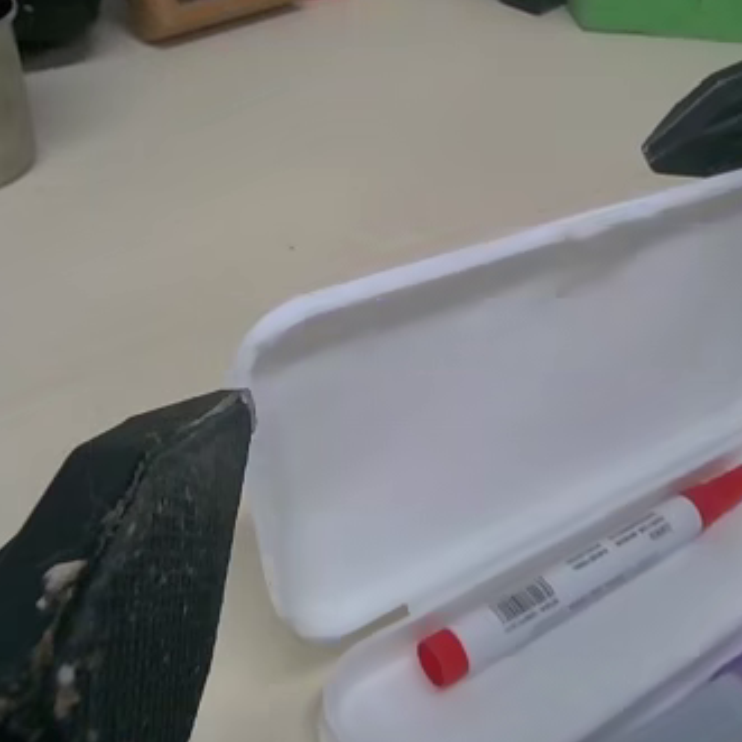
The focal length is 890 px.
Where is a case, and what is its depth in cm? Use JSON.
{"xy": [480, 406], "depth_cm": 23.0}
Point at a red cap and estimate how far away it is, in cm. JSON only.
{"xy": [720, 496], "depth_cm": 27.9}
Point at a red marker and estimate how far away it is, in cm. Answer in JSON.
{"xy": [496, 631], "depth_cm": 24.1}
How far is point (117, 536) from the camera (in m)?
0.07
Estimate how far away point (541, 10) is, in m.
0.65
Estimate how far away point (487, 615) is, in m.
0.24
